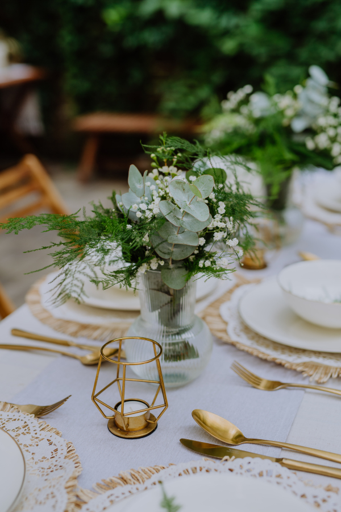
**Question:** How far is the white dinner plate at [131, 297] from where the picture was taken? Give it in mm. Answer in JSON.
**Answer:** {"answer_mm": 1267}

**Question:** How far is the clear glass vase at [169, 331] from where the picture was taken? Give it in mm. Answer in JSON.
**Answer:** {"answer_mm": 1028}

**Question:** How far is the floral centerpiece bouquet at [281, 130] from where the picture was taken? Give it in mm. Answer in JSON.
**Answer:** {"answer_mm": 1452}

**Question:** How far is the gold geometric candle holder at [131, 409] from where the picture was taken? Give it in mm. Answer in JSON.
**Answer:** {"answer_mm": 984}

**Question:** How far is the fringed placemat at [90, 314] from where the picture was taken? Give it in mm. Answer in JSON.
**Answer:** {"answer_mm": 1234}

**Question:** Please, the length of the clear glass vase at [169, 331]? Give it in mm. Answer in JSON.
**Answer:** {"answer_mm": 182}

